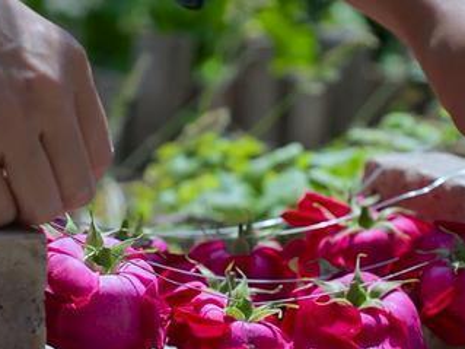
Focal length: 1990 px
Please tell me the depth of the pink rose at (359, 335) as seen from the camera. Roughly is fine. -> 0.83 meters
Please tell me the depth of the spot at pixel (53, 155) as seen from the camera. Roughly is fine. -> 0.76 meters
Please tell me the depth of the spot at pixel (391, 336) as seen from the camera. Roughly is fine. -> 0.83 meters
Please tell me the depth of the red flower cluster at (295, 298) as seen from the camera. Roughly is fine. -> 0.85 meters
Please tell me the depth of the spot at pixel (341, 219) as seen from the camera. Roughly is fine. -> 0.95 meters
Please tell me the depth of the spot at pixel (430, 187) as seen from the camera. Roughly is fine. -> 0.97 meters
